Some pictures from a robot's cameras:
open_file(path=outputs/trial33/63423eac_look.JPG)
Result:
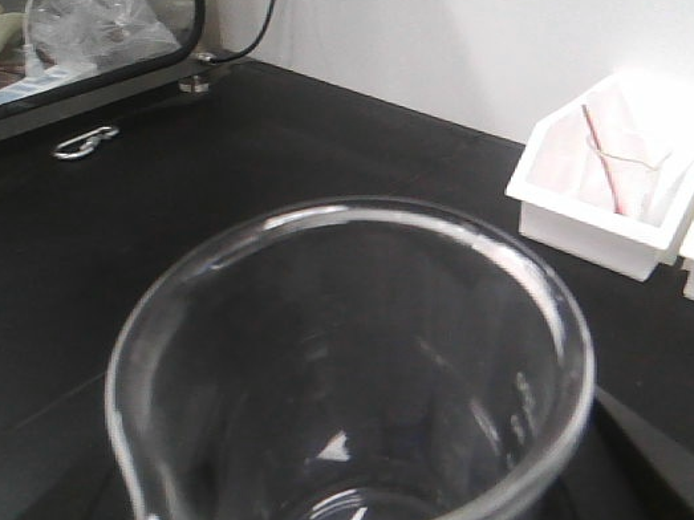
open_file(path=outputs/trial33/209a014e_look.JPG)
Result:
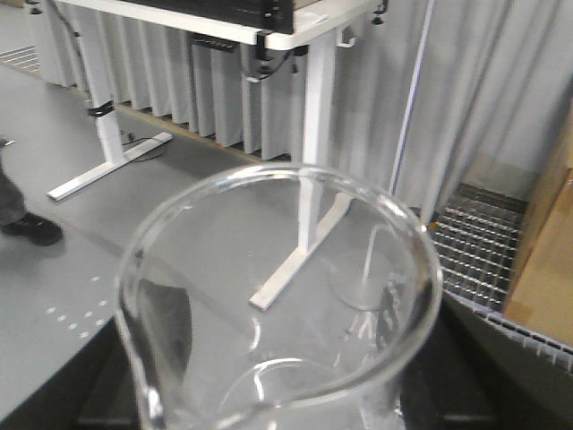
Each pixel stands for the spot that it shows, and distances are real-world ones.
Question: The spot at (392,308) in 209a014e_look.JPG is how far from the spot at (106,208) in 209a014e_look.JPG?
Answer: 187.0 cm

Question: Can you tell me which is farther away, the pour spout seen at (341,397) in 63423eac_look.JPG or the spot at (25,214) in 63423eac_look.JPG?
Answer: the spot at (25,214) in 63423eac_look.JPG

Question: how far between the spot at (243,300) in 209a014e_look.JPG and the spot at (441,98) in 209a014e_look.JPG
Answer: 97.3 cm

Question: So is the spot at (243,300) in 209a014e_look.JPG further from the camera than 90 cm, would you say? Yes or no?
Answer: yes

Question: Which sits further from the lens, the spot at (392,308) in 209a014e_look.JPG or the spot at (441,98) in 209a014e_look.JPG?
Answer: the spot at (441,98) in 209a014e_look.JPG

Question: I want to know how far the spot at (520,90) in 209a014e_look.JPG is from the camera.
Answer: 146.2 cm

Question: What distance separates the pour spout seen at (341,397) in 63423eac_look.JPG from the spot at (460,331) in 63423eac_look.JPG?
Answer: 2.7 cm

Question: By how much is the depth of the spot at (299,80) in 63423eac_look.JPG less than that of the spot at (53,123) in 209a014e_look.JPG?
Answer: 139.3 cm

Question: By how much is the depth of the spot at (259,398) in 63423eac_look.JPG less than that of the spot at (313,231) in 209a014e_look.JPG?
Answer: 113.3 cm

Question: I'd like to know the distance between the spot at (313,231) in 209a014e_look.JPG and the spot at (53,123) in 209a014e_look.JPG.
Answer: 188.6 cm

